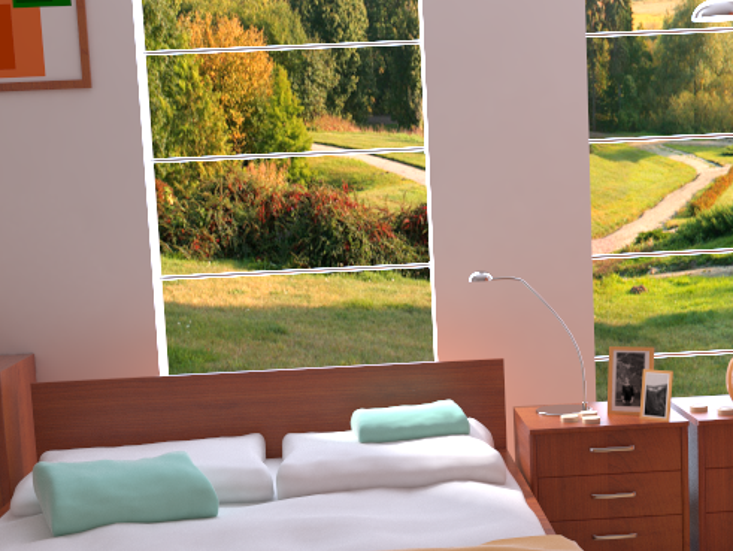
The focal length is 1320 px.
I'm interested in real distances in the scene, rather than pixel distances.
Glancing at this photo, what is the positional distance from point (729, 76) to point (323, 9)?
6.20 ft

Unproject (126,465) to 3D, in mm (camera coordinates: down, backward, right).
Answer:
(480, -3351, -607)

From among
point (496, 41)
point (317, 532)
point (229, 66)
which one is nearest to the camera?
point (317, 532)

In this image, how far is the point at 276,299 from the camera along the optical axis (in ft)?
20.8

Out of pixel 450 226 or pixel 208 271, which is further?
pixel 208 271

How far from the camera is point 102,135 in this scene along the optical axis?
165 inches

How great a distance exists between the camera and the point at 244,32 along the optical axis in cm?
623

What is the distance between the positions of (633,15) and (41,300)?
3.20 metres

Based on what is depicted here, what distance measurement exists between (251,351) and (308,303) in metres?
0.35

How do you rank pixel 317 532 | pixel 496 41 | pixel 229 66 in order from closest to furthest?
pixel 317 532 → pixel 496 41 → pixel 229 66

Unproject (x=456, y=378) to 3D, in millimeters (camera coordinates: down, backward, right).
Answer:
(314, -4013, 273)

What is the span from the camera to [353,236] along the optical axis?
633 centimetres

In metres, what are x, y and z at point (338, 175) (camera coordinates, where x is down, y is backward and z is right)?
(-0.47, -6.30, -0.13)

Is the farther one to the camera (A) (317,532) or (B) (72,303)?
(B) (72,303)

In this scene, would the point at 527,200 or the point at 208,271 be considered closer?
the point at 527,200

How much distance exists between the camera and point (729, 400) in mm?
3838

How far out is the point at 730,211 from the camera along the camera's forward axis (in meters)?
6.08

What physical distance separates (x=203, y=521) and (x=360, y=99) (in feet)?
11.3

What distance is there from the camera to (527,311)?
426cm

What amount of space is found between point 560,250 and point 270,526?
5.16ft

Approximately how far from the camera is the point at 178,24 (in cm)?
619

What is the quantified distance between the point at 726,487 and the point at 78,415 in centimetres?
191

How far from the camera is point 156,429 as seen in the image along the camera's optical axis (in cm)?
402
